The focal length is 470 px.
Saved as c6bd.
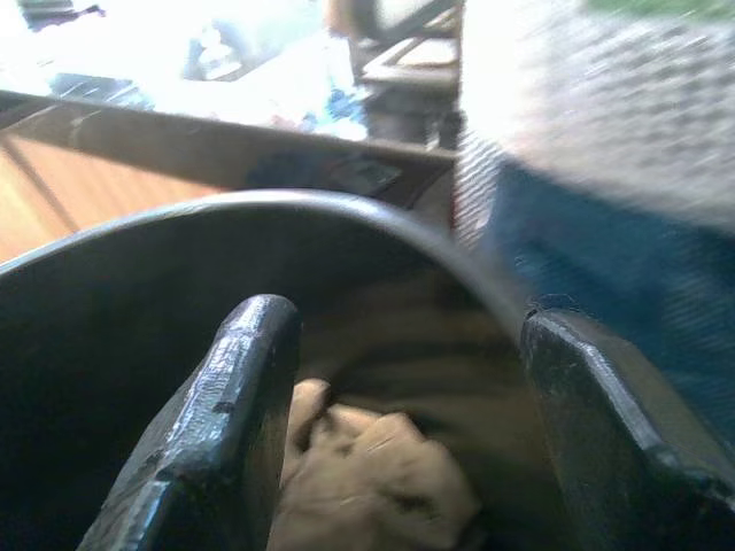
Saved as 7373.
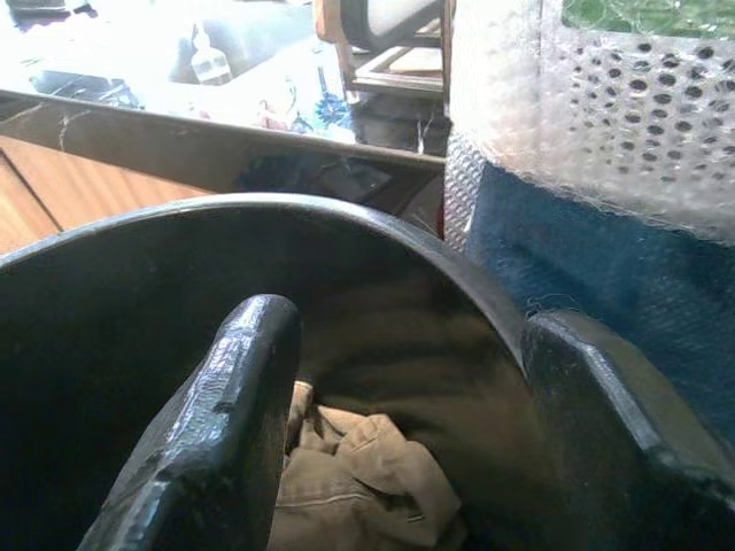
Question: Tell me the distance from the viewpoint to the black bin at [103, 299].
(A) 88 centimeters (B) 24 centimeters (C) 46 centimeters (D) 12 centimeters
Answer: B

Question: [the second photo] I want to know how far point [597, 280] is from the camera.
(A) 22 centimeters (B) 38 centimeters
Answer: A

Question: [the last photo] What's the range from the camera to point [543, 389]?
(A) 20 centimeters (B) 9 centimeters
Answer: B

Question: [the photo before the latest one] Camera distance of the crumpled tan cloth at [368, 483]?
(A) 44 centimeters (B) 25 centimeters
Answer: B

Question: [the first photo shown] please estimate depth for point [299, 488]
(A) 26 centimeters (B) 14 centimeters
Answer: A

